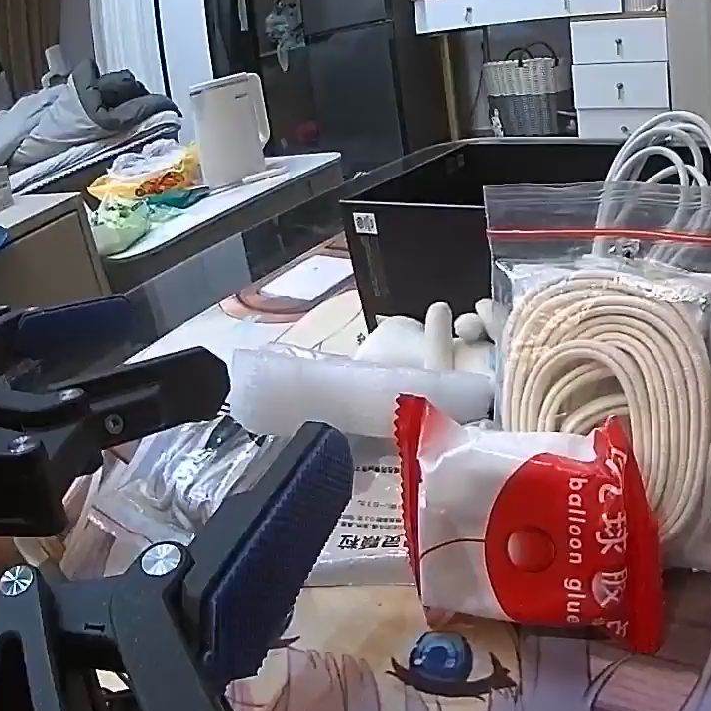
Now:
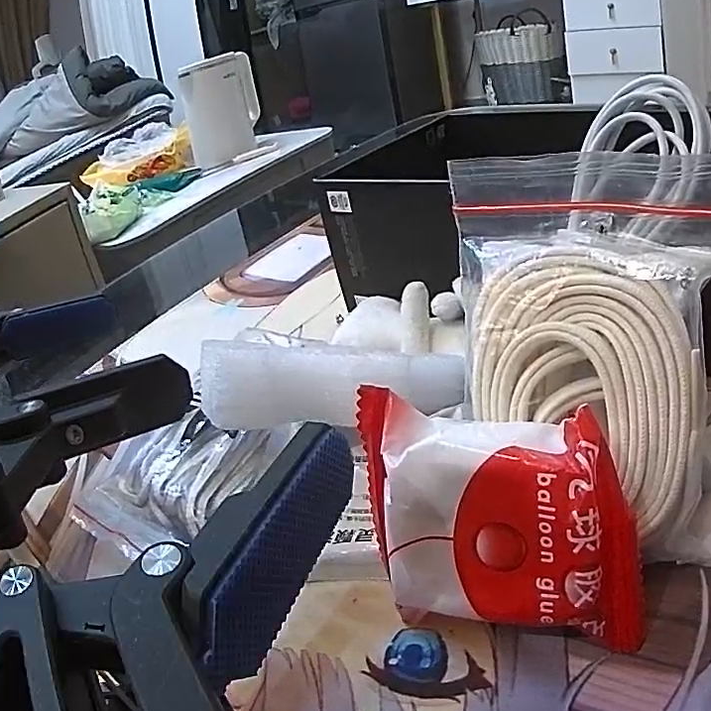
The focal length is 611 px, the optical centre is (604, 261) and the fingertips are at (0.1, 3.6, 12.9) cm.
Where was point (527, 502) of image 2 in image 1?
[558, 505]
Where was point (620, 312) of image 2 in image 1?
[645, 332]
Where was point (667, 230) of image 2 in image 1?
[688, 256]
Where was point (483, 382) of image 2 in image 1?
[513, 396]
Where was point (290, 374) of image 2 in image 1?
[320, 383]
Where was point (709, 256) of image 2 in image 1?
out of view
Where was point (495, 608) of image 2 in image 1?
[523, 608]
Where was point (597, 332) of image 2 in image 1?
[623, 351]
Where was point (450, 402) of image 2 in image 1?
[476, 416]
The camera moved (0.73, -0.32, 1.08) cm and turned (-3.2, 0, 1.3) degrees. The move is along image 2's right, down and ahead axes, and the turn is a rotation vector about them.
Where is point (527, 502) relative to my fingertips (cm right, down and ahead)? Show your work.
Same point in image 1: (558, 505)
Lens distortion: large, but it mostly cancels out here
Without the rotation = (558, 505) rotated by (3.2, 0, -1.3) degrees = (564, 467)
Parallax in x = 564 − 527 = 37 px
Pixels from centre = 564 − 604 = -40 px
Depth = (focal length × move right − pixels from centre × move ahead) ÷ parallax = (611 × 0.73 − (-40) × 1.08) ÷ 37 = (446.03 − (-43.2)) ÷ 37 = 489.23 ÷ 37 = 13.2 cm
Right of the camera ≈ -1.8 cm
Down from the camera ≈ 5.5 cm
Offset = (right, down, depth) − fingertips = (-1.8, 5.5, 13.2) − (0.1, 3.6, 12.9) = (-1.9, 1.9, 0.3) cm
If I closed now, would that point be between the fingertips? no
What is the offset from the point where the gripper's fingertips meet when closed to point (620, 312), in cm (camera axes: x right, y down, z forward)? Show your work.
Same point in image 1: (645, 332)
Lens distortion: small
Without the rotation = (645, 332) rotated by (3.2, 0, -1.3) degrees = (646, 297)
Parallax in x = 646 − 620 = 26 px
Pixels from centre = 646 − 604 = 42 px
Depth = (focal length × move right − pixels from centre × move ahead) ÷ parallax = (611 × 0.73 − 42 × 1.08) ÷ 26 = (446.03 − 45.36) ÷ 26 = 400.67 ÷ 26 = 15.4 cm
Right of the camera = (x − centre x) × depth ÷ focal length = (620 − 604) × 15.4 ÷ 611 = 0.4 cm
Down from the camera = (y − centre y) × depth ÷ focal length = (312 − 261) × 15.4 ÷ 611 = 1.3 cm
Offset = (right, down, depth) − fingertips = (0.4, 1.3, 15.4) − (0.1, 3.6, 12.9) = (0.3, -2.3, 2.5) cm
If I closed now, would that point be between the fingertips? no
